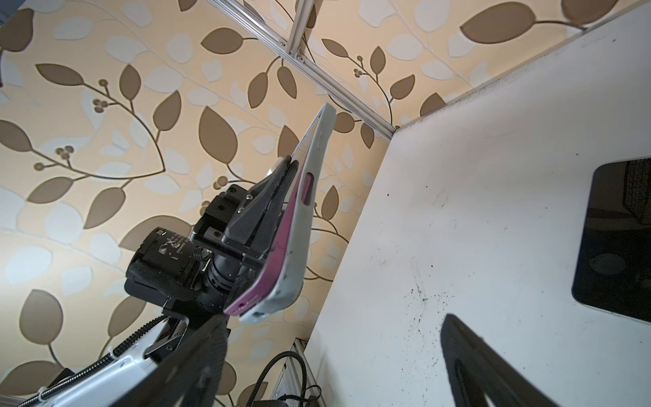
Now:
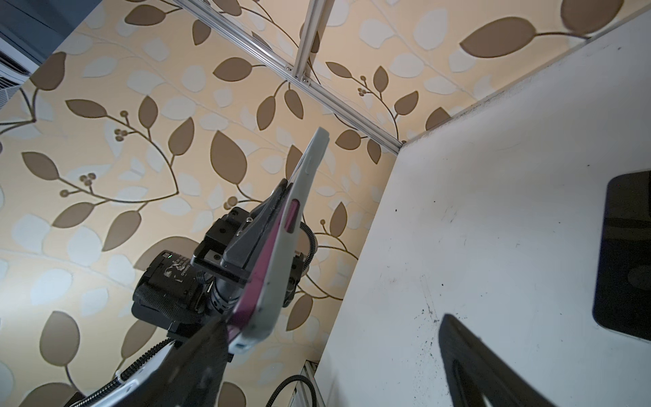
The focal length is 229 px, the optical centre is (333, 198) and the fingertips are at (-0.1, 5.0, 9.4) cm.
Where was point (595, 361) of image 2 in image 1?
[570, 334]
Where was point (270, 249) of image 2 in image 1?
[289, 220]
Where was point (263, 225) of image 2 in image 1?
[267, 201]
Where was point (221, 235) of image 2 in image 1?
[220, 212]
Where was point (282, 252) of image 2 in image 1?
[301, 223]
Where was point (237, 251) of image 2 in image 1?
[240, 227]
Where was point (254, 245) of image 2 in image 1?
[258, 221]
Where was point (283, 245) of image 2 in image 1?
[301, 217]
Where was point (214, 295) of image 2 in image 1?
[211, 272]
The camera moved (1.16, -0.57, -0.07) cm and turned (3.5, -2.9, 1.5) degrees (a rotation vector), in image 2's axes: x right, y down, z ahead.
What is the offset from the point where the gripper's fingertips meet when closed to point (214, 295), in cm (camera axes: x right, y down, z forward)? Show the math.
Same point in image 1: (211, 272)
Lens distortion: small
Corrected for the turn = (211, 272) rotated by (-3.5, 2.9, -1.5) degrees = (225, 289)
Disparity in x = 225 − 214 = 11 px
Pixels from centre = 225 − 333 = -108 px
Depth = (focal length × move right − pixels from centre × move ahead) ÷ disparity = (229 × 1.16 − (-108) × (-0.07)) ÷ 11 = (265.64 − 7.56) ÷ 11 = 258.08 ÷ 11 = 23.5 cm
Right of the camera ≈ -12.4 cm
Down from the camera ≈ 9.4 cm
Offset = (right, down, depth) − fingertips = (-12.4, 9.4, 23.5) − (-0.1, 5.0, 9.4) = (-12.3, 4.4, 14.1) cm
Between the fingers? no
